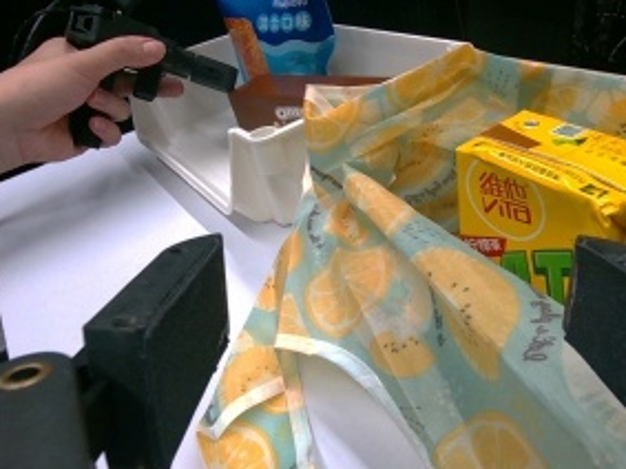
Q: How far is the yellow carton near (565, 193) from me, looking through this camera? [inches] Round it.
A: 6 inches.
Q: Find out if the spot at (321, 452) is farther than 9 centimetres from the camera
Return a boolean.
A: True
